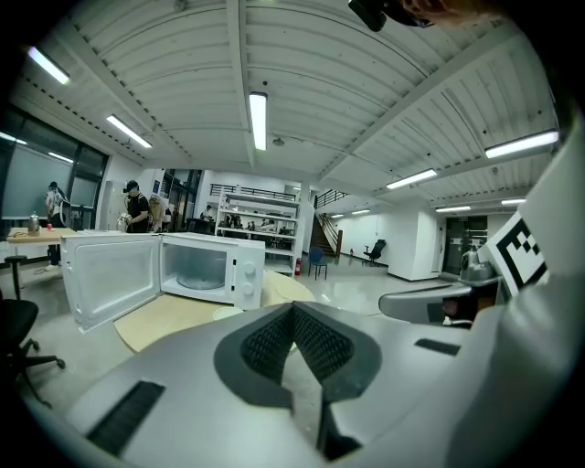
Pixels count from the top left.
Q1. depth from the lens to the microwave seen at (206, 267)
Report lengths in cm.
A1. 65

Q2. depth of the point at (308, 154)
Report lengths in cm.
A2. 287

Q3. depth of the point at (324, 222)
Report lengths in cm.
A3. 522

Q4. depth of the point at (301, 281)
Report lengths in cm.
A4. 310

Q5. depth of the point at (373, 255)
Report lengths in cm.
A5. 485

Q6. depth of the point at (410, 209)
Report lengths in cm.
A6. 376

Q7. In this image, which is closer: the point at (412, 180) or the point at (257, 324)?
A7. point at (257, 324)

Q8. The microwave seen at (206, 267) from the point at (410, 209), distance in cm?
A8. 551

